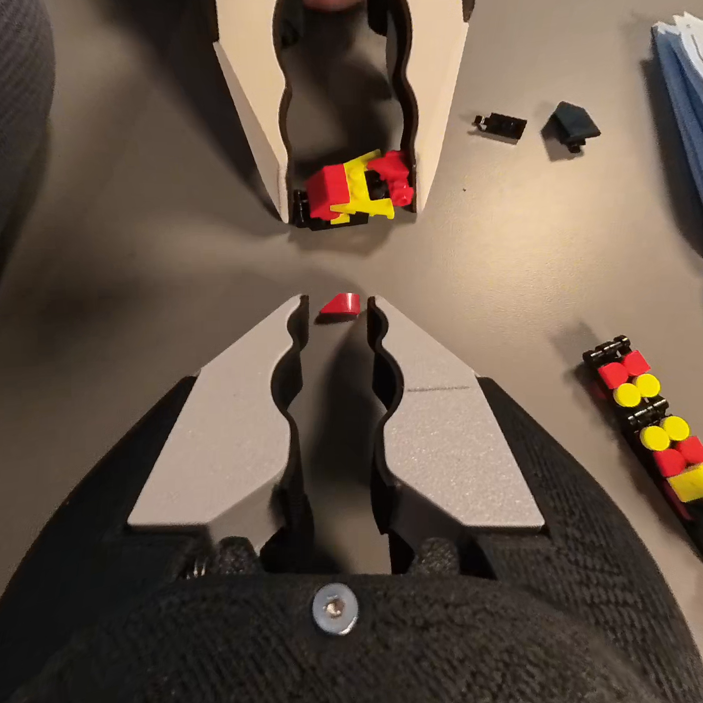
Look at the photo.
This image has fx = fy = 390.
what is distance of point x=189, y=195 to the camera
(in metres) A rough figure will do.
0.17 metres
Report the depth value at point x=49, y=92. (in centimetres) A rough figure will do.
16 centimetres
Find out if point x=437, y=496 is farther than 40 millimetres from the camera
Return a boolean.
True
